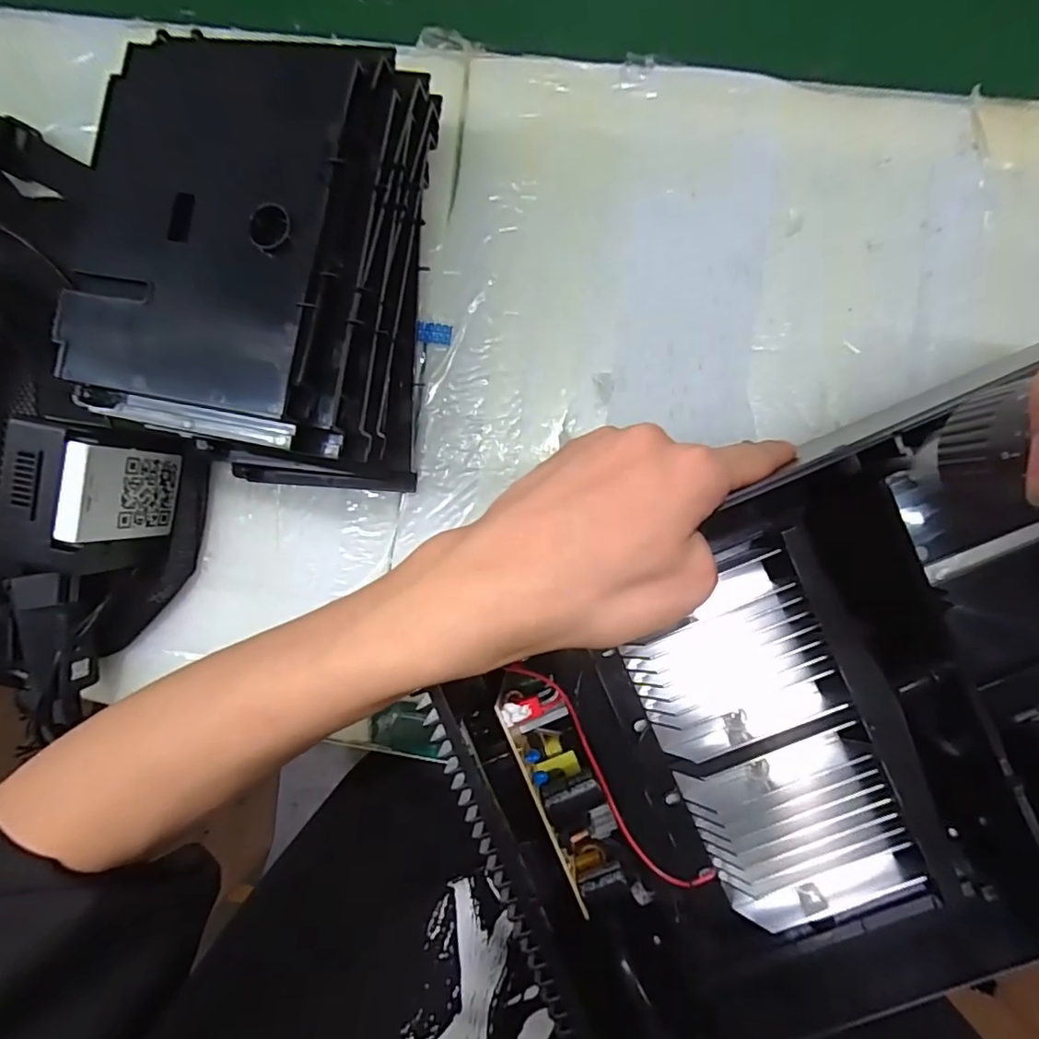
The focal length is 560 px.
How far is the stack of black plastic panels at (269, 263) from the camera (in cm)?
29.4
